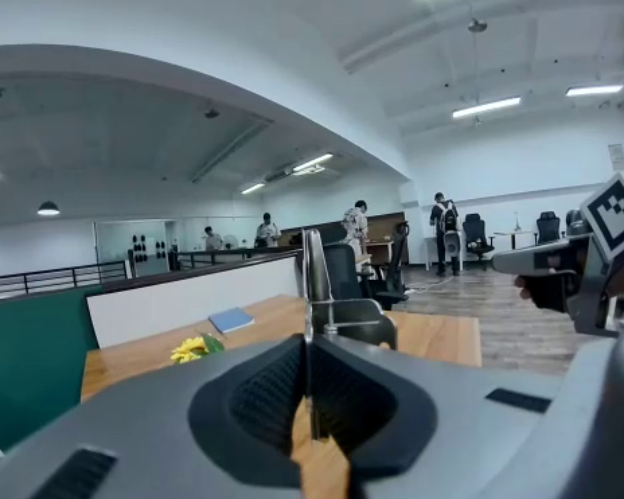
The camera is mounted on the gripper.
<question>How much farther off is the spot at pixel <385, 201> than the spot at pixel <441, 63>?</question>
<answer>2.92 m.</answer>
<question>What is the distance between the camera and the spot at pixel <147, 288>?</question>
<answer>0.66 m.</answer>
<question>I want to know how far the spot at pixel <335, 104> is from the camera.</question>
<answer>1.99 m.</answer>
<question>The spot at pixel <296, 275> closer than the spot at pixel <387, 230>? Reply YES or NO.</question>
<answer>YES.</answer>
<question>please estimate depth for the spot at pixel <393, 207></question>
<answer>4.94 m.</answer>
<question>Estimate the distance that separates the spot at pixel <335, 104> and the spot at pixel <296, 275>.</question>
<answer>1.98 m.</answer>
